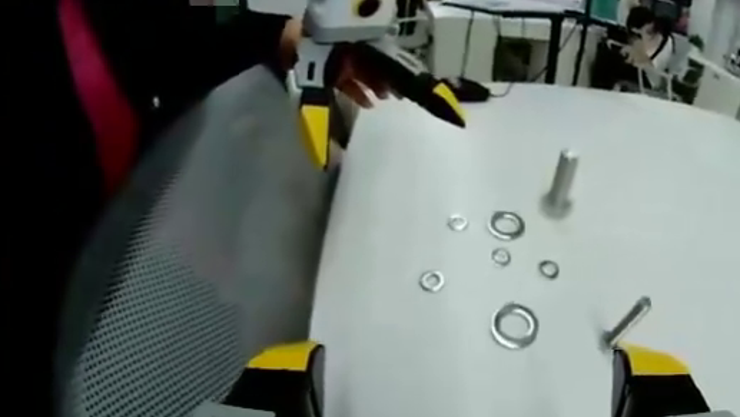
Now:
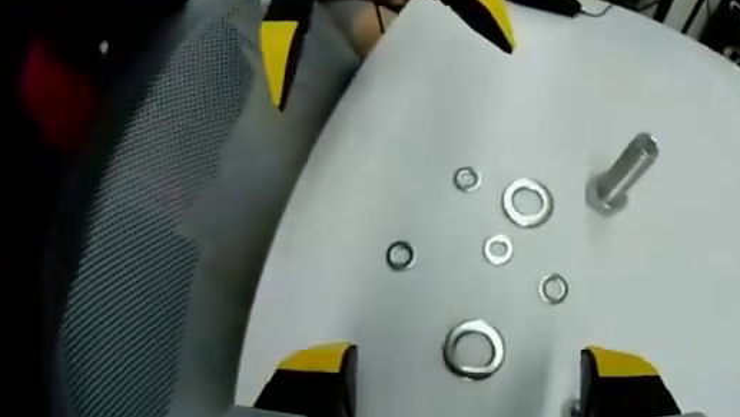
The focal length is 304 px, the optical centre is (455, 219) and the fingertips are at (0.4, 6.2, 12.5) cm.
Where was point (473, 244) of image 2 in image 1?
[479, 259]
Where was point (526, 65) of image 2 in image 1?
[469, 138]
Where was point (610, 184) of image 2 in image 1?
[556, 194]
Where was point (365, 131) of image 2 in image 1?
[366, 208]
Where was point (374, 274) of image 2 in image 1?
[414, 298]
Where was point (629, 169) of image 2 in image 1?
[564, 179]
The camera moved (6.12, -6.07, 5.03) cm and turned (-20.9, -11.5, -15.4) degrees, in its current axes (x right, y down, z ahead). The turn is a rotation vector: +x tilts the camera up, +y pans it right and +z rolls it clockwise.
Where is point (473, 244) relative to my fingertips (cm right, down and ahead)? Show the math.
Match in image 1: (479, 259)
Lens distortion: small
Corrected for the turn = (479, 259) rotated by (20.9, 11.5, 15.4) degrees = (546, 161)
Disparity in y = 161 - 244 = -83 px
Pixels from centre = 161 - 219 = -58 px
Depth = (focal length * move down - pixels from centre * move ahead) / disparity = (304 * (-6.07) - (-58) * 5.03) / (-83) = (-1845.28 - (-291.74)) / (-83) = -1553.54 / (-83) = 18.7 cm
Right of the camera = (x - centre x) * depth / focal length = (473 - 455) * 18.7 / 304 = 1.1 cm
Down from the camera = (y - centre y) * depth / focal length = (244 - 219) * 18.7 / 304 = 1.5 cm
From the fingertips = (right, down, depth) - fingertips = (1.1, 1.5, 18.7) - (0.4, 6.2, 12.5) = (0.7, -4.7, 6.2) cm
If I closed now, would that point be between the fingertips? no
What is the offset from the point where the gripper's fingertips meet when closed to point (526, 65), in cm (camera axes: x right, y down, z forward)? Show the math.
Match in image 1: (469, 138)
Lens distortion: too large to triangulate
Depth by eye: about 26.5 cm
Right of the camera: about 6.9 cm
Down from the camera: about -15.0 cm
From the fingertips = (right, down, depth) - fingertips = (6.9, -15.0, 26.5) - (0.4, 6.2, 12.5) = (6.5, -21.2, 14.0) cm
If I closed now, would that point be between the fingertips? no
